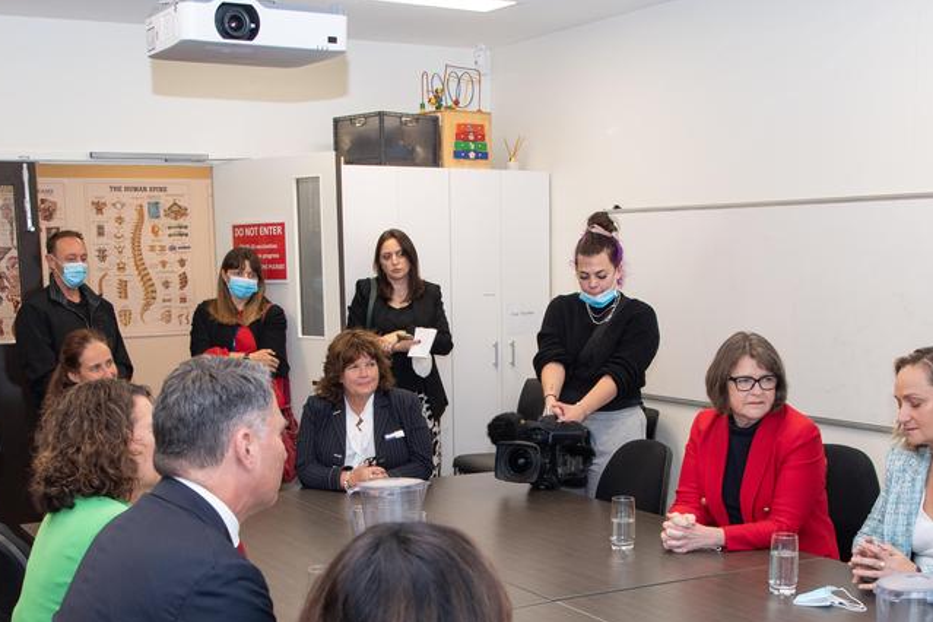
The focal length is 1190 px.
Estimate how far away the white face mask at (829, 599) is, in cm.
276.4
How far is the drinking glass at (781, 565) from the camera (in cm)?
282.2
